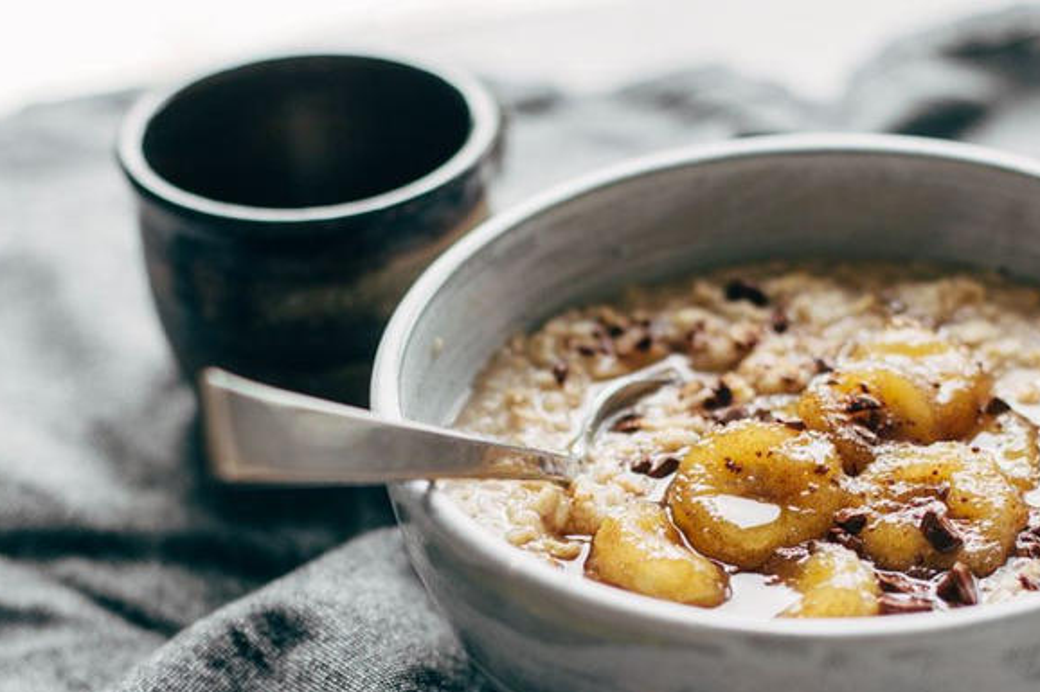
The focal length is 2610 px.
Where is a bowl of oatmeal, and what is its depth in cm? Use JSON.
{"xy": [846, 473], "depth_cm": 45.0}
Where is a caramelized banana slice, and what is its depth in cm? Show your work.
Location: (940, 507)
Endpoints: (862, 505), (1028, 513)
Span in pixels = √((1028 − 862)² + (513 − 505)²) = 166 px
Physical span ≈ 2.8 cm
Distance = focal length × physical span ÷ span in pixels = 2610 × 2.8 ÷ 166 = 44.0 cm
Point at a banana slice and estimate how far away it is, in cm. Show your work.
Location: (756, 491)
Endpoints: (672, 513), (841, 468)
Span in pixels = √((841 − 672)² + (513 − 468)²) = 175 px
Physical span ≈ 2.9 cm
Distance = focal length × physical span ÷ span in pixels = 2610 × 2.9 ÷ 175 = 43.3 cm
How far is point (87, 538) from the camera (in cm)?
53.1
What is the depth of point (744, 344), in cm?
50.0
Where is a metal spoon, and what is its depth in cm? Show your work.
Location: (380, 443)
Endpoints: (207, 443), (686, 378)
Span in pixels = √((686 − 207)² + (443 − 378)²) = 483 px
Physical span ≈ 7.4 cm
Distance = focal length × physical span ÷ span in pixels = 2610 × 7.4 ÷ 483 = 40.0 cm
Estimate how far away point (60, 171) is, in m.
0.67
